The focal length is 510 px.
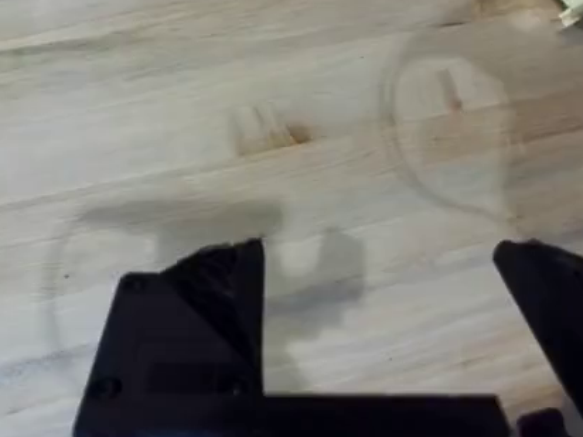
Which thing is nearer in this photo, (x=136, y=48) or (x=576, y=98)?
(x=136, y=48)

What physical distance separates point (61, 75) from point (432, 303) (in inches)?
16.40

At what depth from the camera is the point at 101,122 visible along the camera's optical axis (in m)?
0.466

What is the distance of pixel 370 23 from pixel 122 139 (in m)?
0.271

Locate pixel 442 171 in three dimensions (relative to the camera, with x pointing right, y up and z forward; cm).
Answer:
(15.2, 4.7, 53.2)

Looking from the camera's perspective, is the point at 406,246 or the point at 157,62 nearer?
the point at 157,62

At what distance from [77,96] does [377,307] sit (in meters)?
0.348

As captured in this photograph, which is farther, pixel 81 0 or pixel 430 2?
pixel 430 2

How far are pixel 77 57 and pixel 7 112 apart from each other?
80 mm

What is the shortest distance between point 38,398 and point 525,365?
0.472m

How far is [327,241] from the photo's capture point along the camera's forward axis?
50.5 centimetres

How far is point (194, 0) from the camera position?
488 mm

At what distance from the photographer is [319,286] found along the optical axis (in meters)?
0.501

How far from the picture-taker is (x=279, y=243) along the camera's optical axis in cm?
49.5

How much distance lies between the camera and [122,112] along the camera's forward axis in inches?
18.52

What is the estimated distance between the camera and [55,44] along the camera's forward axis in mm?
461

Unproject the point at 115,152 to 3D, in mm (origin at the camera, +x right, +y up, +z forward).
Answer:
(-163, 61, 468)

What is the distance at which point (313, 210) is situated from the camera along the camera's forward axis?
1.651ft

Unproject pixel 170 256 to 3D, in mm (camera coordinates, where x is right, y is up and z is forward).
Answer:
(-113, -36, 474)

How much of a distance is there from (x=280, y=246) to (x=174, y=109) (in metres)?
0.165

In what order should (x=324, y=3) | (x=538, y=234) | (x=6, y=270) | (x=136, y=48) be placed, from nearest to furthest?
1. (x=6, y=270)
2. (x=136, y=48)
3. (x=324, y=3)
4. (x=538, y=234)

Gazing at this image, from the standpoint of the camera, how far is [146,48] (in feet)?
1.566

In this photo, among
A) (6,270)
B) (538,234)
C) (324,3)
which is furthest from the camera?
(538,234)
